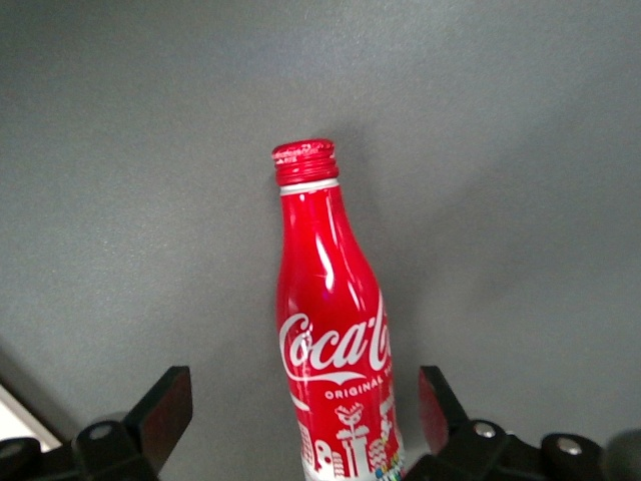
Operator: how far away is the spot at (96, 51) from the camera in this shot
Roughly is fine.
Robot: It's 7 inches away.
Operator: Do you see a bottle anywhere?
Robot: yes
